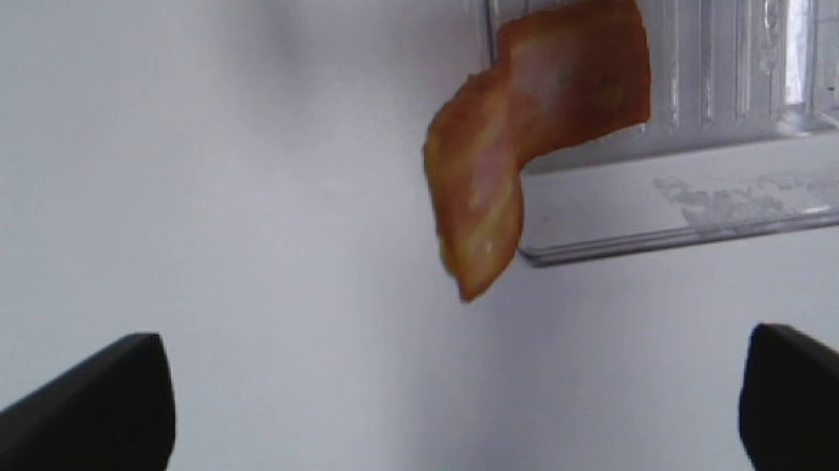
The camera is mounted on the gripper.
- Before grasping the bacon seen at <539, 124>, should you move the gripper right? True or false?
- True.
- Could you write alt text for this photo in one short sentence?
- A reddish-brown strip that looks like bacon hangs over the edge of a clear ridged tray on a pale surface.
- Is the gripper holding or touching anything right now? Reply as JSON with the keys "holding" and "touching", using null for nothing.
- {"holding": null, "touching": null}
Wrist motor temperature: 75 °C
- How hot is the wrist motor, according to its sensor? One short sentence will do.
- The wrist motor is at 75 °C.
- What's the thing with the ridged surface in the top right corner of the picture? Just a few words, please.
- A clear plastic tray
